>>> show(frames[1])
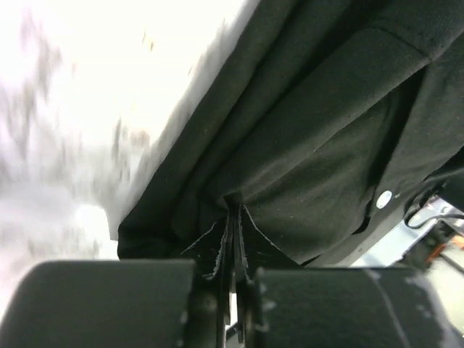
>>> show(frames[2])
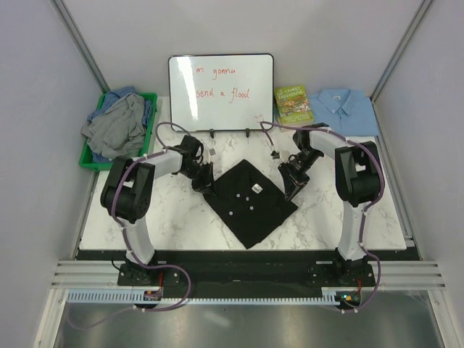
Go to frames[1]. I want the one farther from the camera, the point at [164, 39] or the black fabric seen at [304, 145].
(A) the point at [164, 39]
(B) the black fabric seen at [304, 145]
(B) the black fabric seen at [304, 145]
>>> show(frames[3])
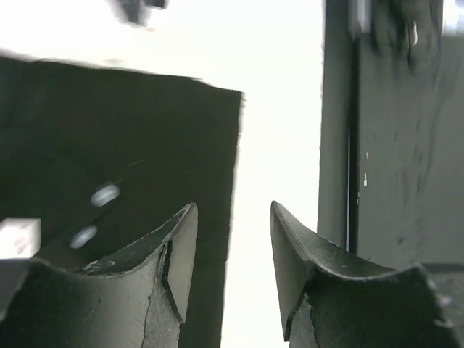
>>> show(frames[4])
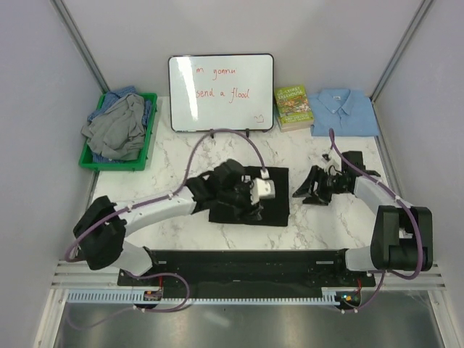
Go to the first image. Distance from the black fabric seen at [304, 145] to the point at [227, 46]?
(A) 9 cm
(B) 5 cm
(B) 5 cm
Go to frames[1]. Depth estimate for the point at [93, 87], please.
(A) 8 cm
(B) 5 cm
(A) 8 cm
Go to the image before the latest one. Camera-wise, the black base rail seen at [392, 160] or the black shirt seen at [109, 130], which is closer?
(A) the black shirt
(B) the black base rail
(A) the black shirt
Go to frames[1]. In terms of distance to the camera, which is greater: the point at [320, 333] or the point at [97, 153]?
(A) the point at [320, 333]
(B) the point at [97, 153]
(B) the point at [97, 153]
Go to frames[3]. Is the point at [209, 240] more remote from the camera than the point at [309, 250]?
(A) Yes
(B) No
(A) Yes
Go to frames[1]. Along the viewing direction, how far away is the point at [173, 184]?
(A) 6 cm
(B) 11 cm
(B) 11 cm
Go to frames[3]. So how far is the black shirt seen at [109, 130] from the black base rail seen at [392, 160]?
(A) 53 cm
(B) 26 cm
(B) 26 cm
